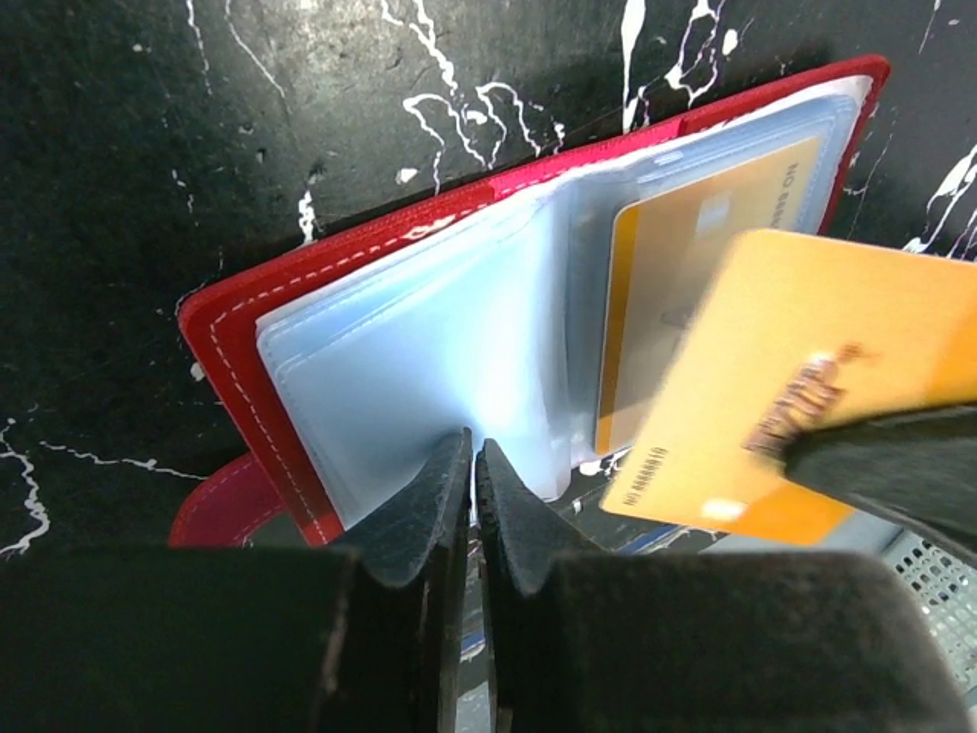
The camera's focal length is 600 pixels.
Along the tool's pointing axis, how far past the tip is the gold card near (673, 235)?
2.3 centimeters.
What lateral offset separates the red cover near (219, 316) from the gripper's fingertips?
Maybe 3.8 centimeters to the left.
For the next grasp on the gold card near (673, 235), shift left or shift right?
That's right.
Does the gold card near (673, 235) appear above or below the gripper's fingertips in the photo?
The gold card near (673, 235) appears above the gripper's fingertips in the photo.
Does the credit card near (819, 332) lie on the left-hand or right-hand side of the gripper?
Pretty sure it's right.
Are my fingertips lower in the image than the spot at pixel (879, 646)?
No.
